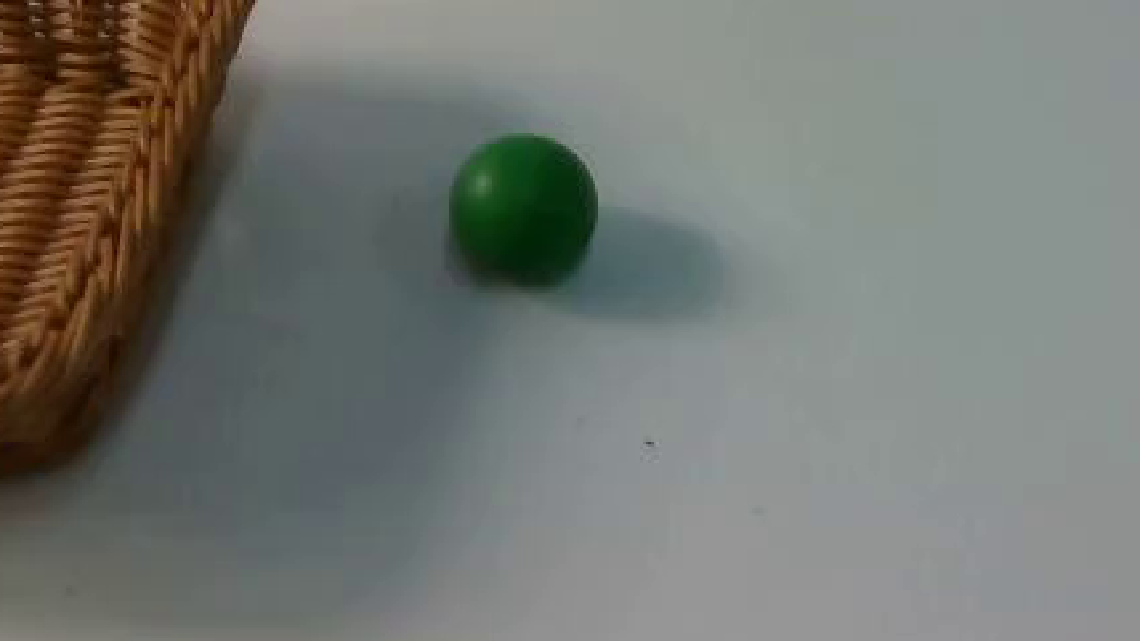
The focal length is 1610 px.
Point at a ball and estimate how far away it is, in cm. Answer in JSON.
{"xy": [527, 206], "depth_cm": 46.6}
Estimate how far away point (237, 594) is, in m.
0.416
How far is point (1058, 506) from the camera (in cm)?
43.4
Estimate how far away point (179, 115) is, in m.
0.449
